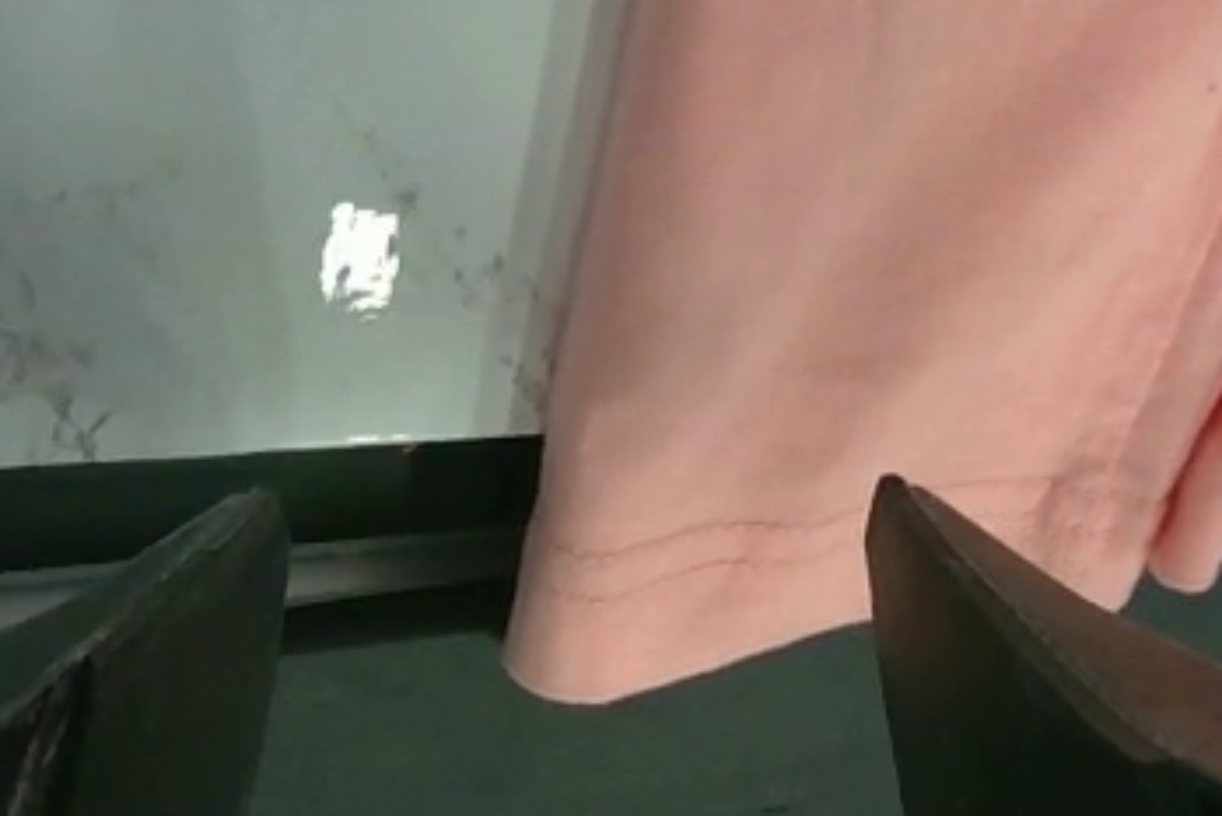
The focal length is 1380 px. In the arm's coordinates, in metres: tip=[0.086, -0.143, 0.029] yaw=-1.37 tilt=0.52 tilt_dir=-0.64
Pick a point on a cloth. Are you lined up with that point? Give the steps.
Cloth: pixel (1143, 141)
Where the gripper would land: (490, 412)
Offset right in the image ~ 0.093 m
Offset up in the image ~ 0.021 m
Image right, in the arm's axes = (cos(yaw), sin(yaw)) = (cos(-1.37), sin(-1.37)) = (0.199, -0.980)
Image up, in the arm's axes = (-sin(yaw), cos(yaw)) = (0.980, 0.199)
Move = offset right * image right + offset up * image up = 0.093 * (0.199, -0.980) + 0.021 * (0.980, 0.199) = (0.039, -0.087) m
Target = tip + move = (0.086, -0.143) + (0.039, -0.087) = (0.125, -0.230) m
Distance to move = sqrt(0.039**2 + (-0.087)**2) = 0.095 m
Lined up (within 0.02 m)? 0.095 >= 0.02, so no
